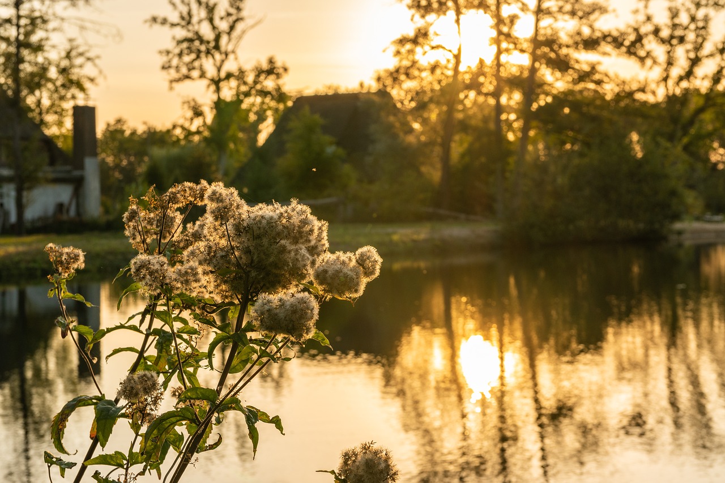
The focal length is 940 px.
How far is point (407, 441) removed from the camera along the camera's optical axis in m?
11.7

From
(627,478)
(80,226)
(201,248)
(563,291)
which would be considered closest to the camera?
(201,248)

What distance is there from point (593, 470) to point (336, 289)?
26.5ft

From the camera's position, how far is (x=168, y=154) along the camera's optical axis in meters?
44.8

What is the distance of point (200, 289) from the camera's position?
11.3 feet

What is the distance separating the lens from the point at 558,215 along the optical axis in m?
42.8

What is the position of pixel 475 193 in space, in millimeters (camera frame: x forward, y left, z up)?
(51656, -6210, 2615)

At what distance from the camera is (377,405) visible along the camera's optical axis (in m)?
13.4

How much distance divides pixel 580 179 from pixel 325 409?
32.2m

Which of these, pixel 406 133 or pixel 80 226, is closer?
pixel 80 226

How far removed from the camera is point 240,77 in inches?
2040

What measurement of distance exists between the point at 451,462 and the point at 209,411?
7.88 metres

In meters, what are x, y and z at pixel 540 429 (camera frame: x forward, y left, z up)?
(12.11, -2.29, -2.42)

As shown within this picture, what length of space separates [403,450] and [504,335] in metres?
7.90

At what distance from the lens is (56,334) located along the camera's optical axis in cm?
1988

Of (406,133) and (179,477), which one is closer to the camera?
(179,477)

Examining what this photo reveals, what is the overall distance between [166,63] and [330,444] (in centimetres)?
4187

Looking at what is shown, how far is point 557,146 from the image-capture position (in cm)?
4912

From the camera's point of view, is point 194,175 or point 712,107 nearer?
point 194,175

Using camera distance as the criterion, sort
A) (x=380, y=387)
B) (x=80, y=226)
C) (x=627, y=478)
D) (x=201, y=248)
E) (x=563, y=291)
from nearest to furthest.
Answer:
(x=201, y=248), (x=627, y=478), (x=380, y=387), (x=563, y=291), (x=80, y=226)

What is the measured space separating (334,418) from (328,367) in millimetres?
3490

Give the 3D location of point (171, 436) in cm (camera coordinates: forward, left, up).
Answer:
(366, 74, -76)

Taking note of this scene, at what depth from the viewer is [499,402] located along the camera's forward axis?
13.7 metres
